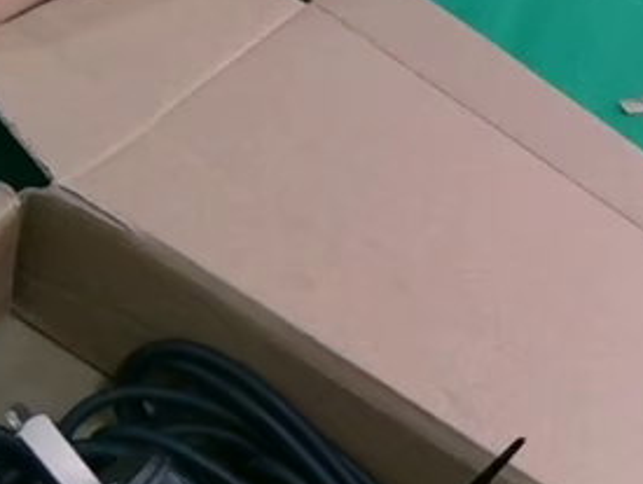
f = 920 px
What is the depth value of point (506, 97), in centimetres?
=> Depth: 37.9 cm.
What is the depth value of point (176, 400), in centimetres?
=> Depth: 22.9 cm.
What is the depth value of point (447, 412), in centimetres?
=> Depth: 22.5 cm.
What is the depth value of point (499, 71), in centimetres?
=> Depth: 38.7 cm.
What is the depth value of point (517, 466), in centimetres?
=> Depth: 22.2 cm.
